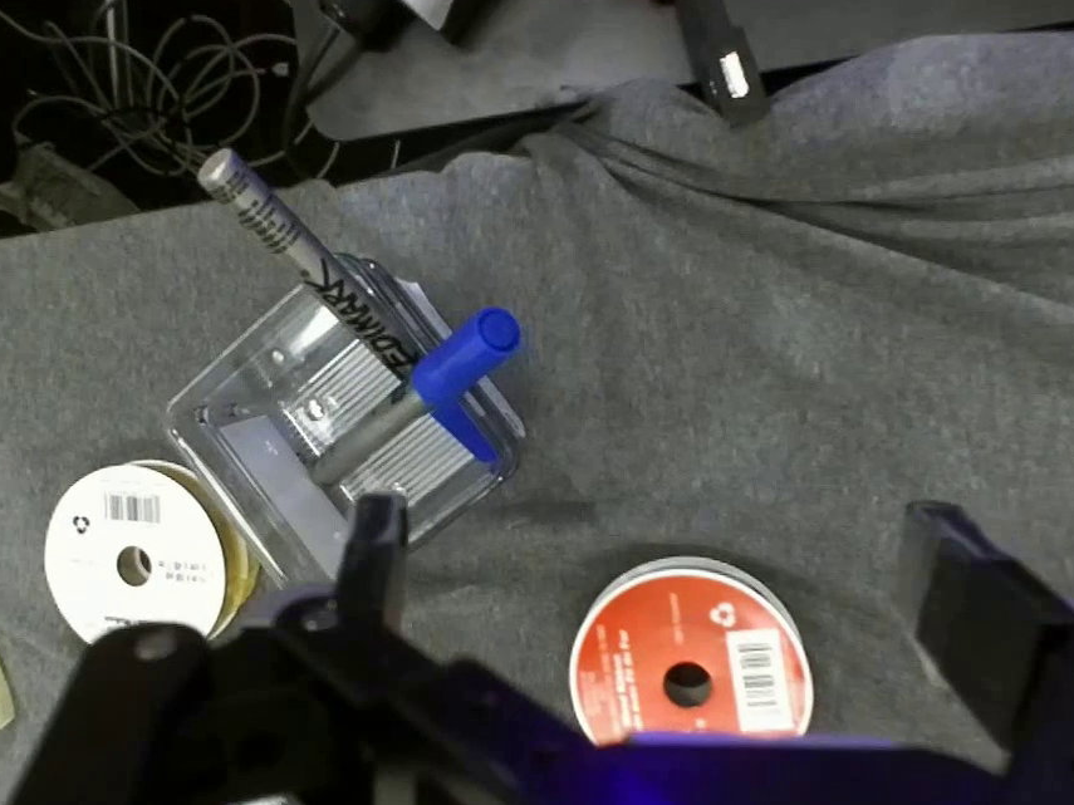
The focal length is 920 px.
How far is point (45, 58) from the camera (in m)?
1.294
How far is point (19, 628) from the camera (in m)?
0.496
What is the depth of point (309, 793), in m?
0.115
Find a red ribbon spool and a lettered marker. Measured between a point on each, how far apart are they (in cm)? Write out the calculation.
Red ribbon spool: at (691, 644), depth ≈ 38.9 cm
Lettered marker: at (313, 259), depth ≈ 30.9 cm
Gap across the image ≈ 20.6 cm
Depth gap = 38.9 - 30.9 = 8.0 cm
Distance = √(gap across the image² + depth gap²) = √(20.6² + 8.0²) = 22.1 cm
